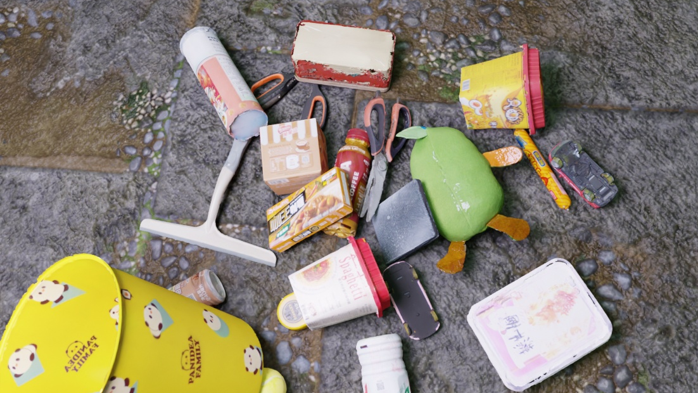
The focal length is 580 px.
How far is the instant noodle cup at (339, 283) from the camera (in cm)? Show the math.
Edges: (296, 301), (379, 271)
True span ≈ 13.0 cm
Apparent span = √((379 − 296)² + (301 − 271)²) = 88 px
Distance from the camera = focal length × true span ÷ apparent span = 580 × 13.0 ÷ 88 = 85.7 cm
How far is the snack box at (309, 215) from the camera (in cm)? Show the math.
Edges: (268, 234), (349, 187)
True span ≈ 14.5 cm
Apparent span = √((349 − 268)² + (234 − 187)²) = 94 px
Distance from the camera = focal length × true span ÷ apparent span = 580 × 14.5 ÷ 94 = 89.5 cm
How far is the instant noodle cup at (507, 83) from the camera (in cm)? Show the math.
Edges: (524, 44), (524, 129)
True span ≈ 13.5 cm
Apparent span = 129 − 44 = 85 px
Distance from the camera = focal length × true span ÷ apparent span = 580 × 13.5 ÷ 85 = 92.1 cm
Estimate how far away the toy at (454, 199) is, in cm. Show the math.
Edges: (412, 126), (458, 272)
True span ≈ 23.8 cm
Apparent span = √((458 − 412)² + (272 − 126)²) = 153 px
Distance from the camera = focal length × true span ÷ apparent span = 580 × 23.8 ÷ 153 = 90.2 cm
